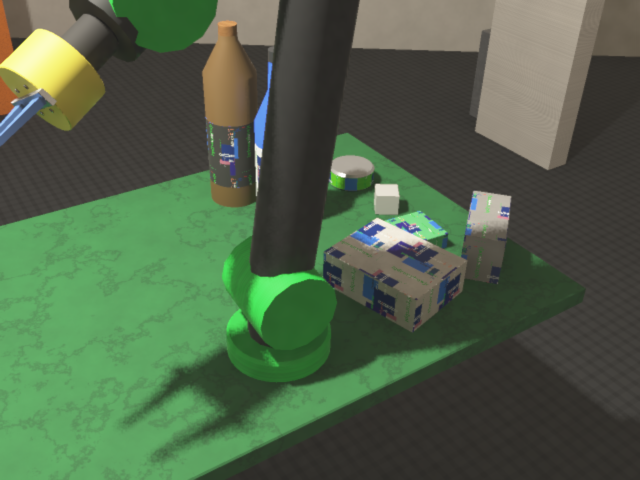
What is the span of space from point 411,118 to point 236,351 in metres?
2.606

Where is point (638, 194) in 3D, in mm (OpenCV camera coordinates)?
(1255, -179, 2800)

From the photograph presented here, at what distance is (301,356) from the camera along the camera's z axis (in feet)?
2.932

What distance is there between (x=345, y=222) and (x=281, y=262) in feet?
1.308

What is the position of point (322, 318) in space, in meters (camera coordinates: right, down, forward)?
(0.003, 0.098, 0.887)

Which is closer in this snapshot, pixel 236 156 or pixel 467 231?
pixel 467 231

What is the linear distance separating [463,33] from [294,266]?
357.7 centimetres

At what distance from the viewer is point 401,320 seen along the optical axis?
99.3cm

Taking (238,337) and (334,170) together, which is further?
(334,170)

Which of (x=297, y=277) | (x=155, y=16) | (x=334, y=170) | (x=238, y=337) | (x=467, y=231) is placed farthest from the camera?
(x=334, y=170)

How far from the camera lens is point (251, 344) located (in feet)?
2.985

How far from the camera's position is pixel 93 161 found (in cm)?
292.5

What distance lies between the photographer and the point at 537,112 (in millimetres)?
2902

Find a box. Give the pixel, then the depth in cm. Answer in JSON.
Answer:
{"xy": [486, 236], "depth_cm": 105.1}

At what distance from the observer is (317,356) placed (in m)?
0.905

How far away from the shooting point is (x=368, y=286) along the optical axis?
3.315 feet

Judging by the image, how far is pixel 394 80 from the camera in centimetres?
374.6

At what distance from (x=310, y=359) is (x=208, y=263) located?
29.4 cm
